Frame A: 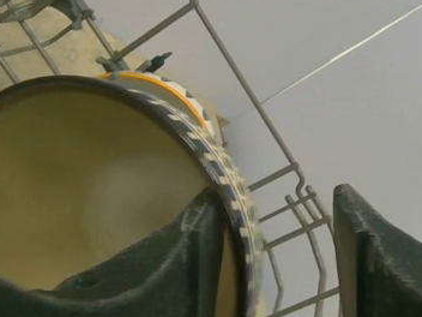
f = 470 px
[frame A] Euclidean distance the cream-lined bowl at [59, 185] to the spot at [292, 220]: 47 cm
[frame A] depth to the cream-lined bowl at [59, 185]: 17 cm
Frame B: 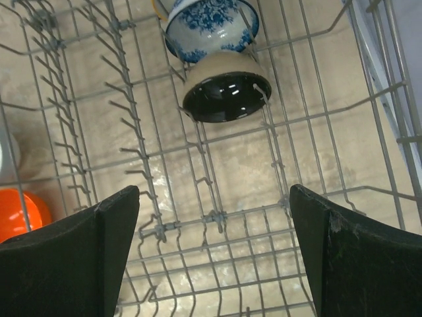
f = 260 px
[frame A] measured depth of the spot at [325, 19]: 62 cm
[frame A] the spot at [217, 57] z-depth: 64 cm
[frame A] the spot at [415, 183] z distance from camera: 53 cm
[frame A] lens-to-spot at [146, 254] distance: 9 cm
